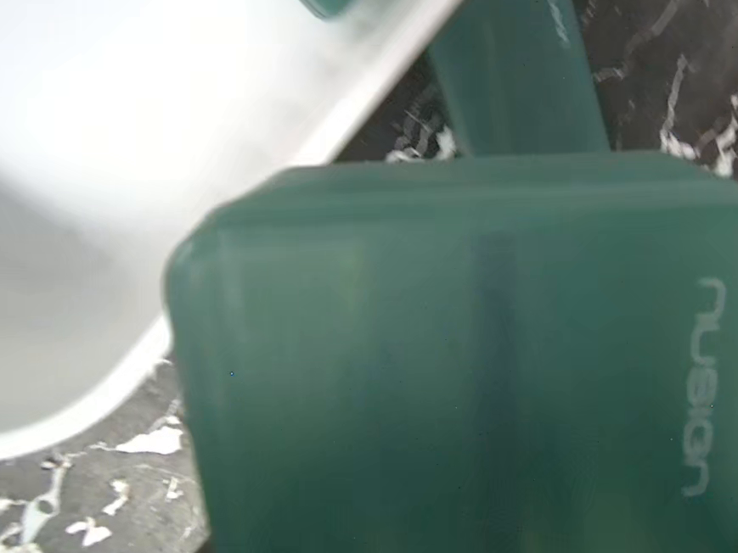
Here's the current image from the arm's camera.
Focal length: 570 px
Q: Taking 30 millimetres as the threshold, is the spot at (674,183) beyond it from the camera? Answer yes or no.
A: Yes.
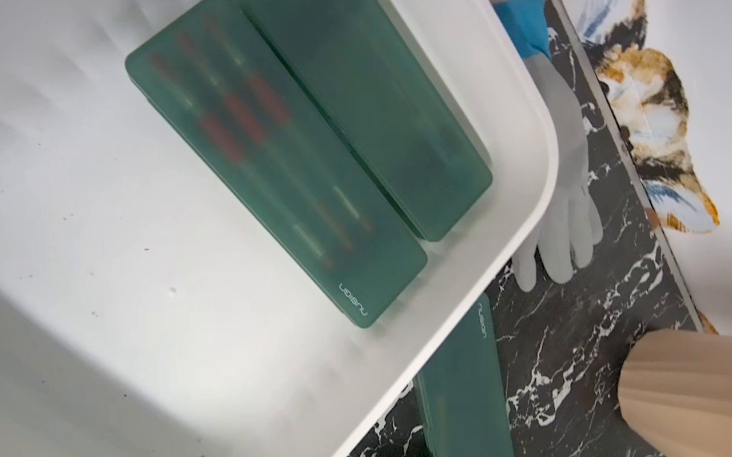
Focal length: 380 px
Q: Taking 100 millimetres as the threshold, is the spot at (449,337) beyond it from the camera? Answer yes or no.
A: Yes.
